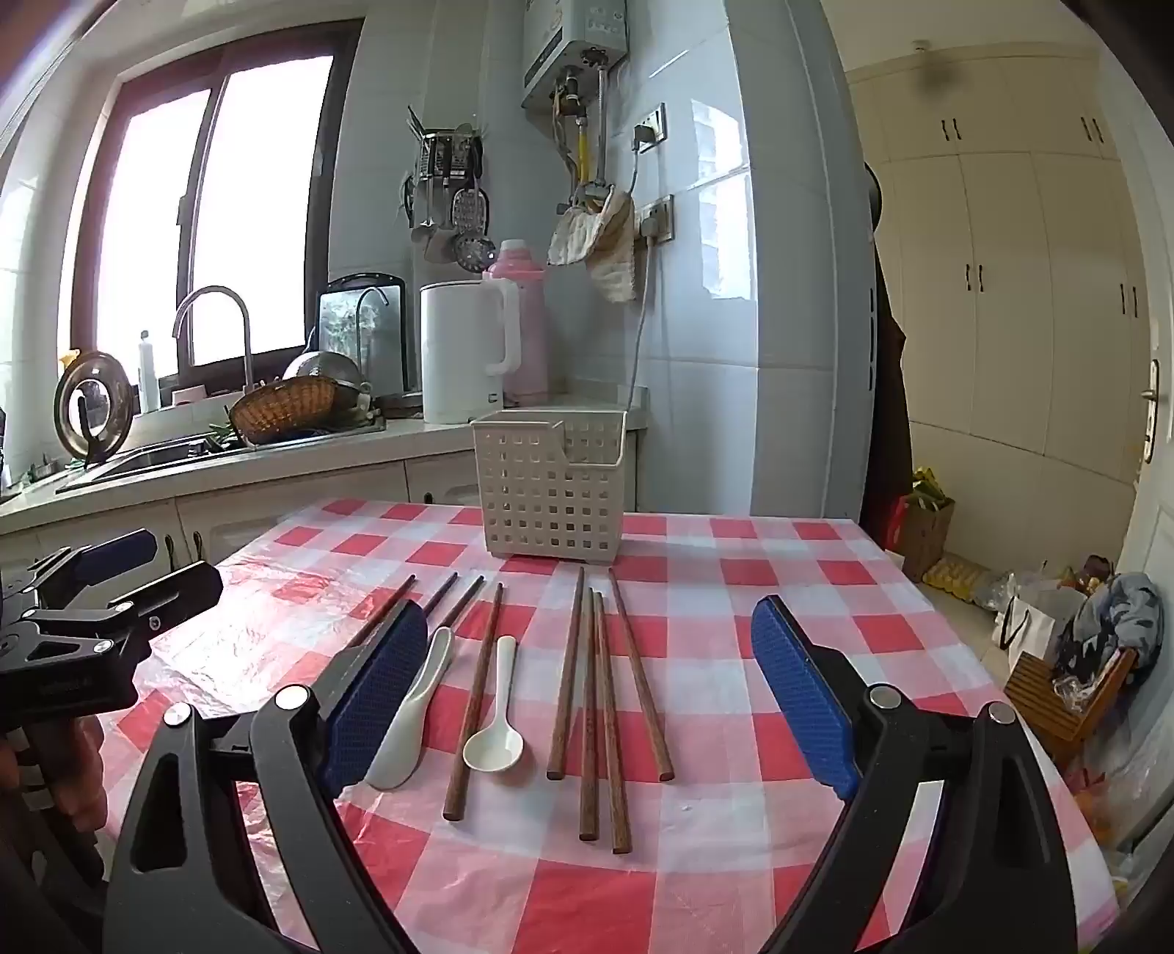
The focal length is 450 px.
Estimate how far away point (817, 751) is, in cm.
7.1
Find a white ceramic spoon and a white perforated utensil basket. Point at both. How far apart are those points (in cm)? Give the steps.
White ceramic spoon: at (397, 756), depth ≈ 20.8 cm
White perforated utensil basket: at (548, 468), depth ≈ 43.8 cm
Gap across the image ≈ 18.5 cm
Depth gap = 43.8 − 20.8 = 23.0 cm
Distance = √(gap across the image² + depth gap²) = √(18.5² + 23.0²) = 29.5 cm
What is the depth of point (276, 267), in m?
1.024
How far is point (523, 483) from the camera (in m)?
0.447
